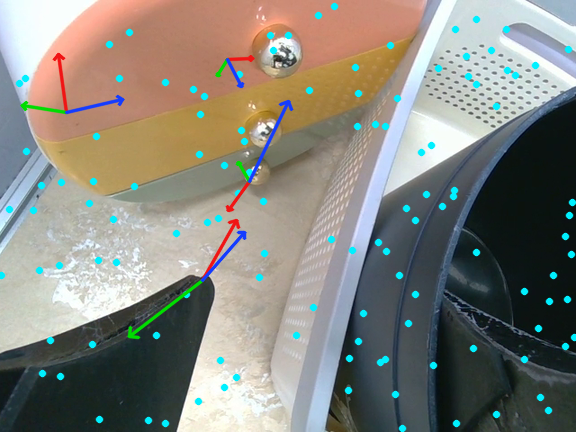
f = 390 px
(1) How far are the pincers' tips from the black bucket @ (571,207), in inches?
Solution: Distance is 9.0 inches.
